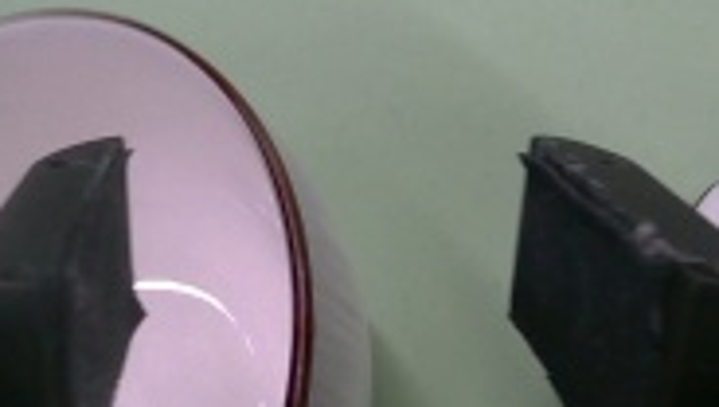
point (607, 358) distance to camera - 88 millimeters
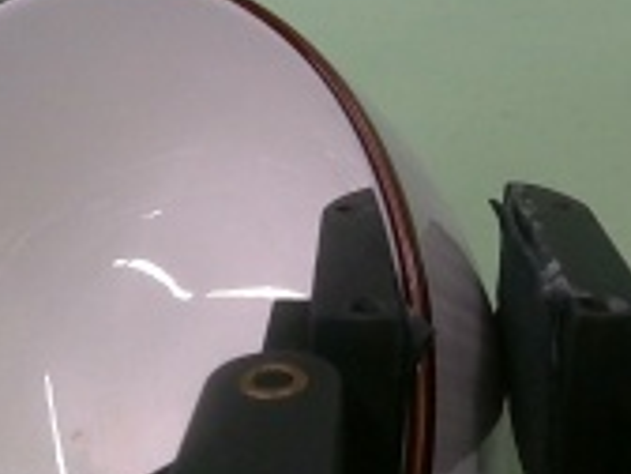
point (246, 329) distance to camera - 173 millimeters
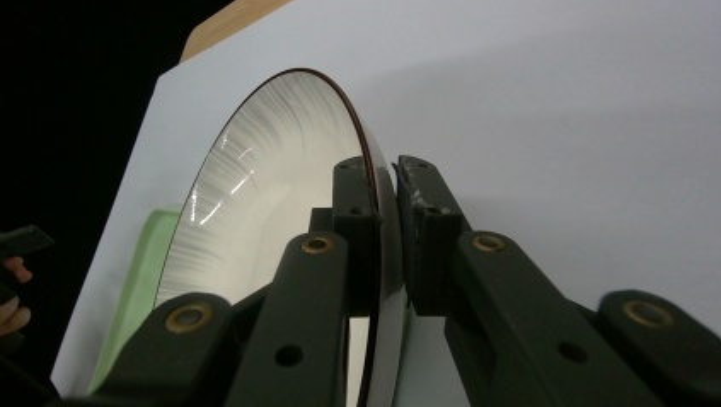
point (660, 89) distance to camera - 138 millimeters
